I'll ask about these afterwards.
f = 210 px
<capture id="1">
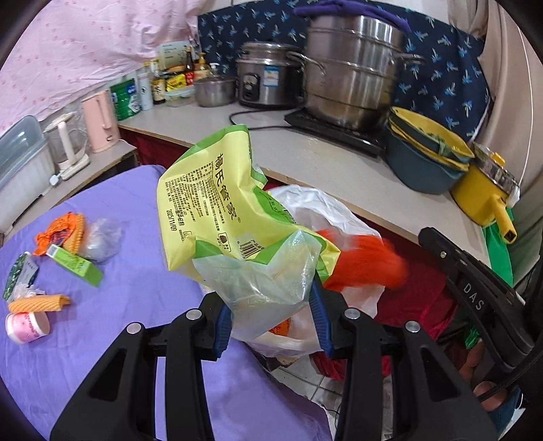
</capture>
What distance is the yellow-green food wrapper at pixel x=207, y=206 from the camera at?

About 10.0 cm.

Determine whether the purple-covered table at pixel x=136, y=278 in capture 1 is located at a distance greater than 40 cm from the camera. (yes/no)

No.

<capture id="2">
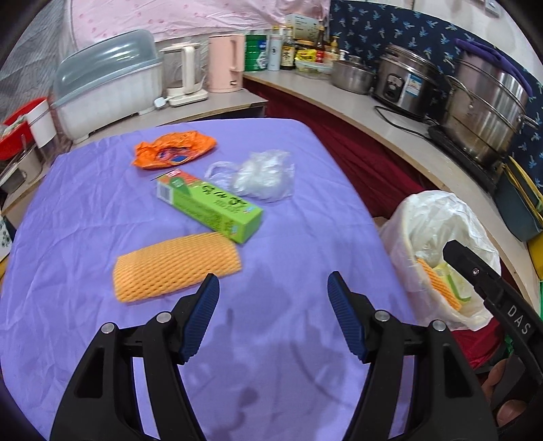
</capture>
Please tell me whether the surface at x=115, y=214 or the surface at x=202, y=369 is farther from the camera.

The surface at x=115, y=214, by depth.

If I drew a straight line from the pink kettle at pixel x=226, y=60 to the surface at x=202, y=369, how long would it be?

Around 83.7 cm, point to point.

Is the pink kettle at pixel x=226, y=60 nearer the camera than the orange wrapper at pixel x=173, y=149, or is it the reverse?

Closer: the orange wrapper

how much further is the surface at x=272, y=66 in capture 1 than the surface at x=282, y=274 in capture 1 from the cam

That's about 45.9 cm.

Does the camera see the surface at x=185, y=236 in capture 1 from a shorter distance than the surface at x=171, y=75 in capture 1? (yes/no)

Yes.

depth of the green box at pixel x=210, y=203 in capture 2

It's roughly 22.9 cm from the lens.

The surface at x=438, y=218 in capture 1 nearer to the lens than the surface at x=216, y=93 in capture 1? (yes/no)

Yes.

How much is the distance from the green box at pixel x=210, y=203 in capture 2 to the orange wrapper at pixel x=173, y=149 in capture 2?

That's roughly 17.8 cm.

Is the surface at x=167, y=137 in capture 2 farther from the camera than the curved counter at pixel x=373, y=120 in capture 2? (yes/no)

No.

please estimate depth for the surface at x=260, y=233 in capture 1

The surface at x=260, y=233 in capture 1 sits about 10.2 cm away.

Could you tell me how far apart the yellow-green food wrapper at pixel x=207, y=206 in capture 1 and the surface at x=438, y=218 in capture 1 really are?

~44.6 cm

